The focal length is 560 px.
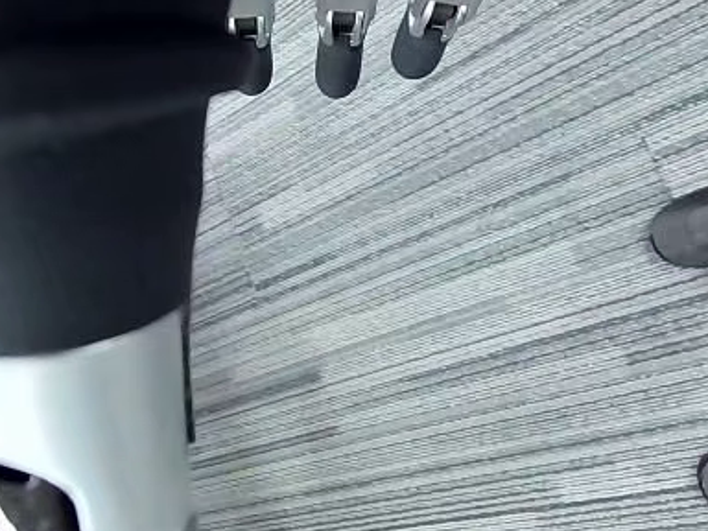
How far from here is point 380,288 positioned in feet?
2.129

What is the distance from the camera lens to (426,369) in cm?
64.2

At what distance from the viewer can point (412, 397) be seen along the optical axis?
0.648 m

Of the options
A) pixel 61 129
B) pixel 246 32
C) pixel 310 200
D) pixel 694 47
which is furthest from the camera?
pixel 310 200

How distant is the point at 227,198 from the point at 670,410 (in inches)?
20.38

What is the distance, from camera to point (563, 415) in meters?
0.600

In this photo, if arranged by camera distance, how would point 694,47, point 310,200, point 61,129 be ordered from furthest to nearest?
point 310,200 > point 694,47 > point 61,129

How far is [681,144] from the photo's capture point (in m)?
0.545

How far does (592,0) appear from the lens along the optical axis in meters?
0.555

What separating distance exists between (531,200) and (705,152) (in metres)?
0.143

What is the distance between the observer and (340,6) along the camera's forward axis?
156 millimetres

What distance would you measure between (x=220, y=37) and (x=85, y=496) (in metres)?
0.054

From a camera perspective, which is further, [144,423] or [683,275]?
[683,275]

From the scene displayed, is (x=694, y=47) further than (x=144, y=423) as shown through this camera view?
Yes

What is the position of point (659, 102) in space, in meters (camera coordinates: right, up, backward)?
(0.271, 0.149, -0.546)

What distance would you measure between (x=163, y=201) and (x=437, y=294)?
1.897 ft

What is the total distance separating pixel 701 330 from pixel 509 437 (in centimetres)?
19.9

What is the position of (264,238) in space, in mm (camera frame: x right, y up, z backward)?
(-115, 34, -700)

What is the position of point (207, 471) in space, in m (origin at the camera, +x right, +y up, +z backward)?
(-0.204, -0.285, -0.769)

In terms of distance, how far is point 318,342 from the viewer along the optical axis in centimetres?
68.5

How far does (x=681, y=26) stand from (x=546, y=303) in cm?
27.6

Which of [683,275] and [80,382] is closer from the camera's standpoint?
[80,382]

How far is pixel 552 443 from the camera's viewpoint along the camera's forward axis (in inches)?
23.83
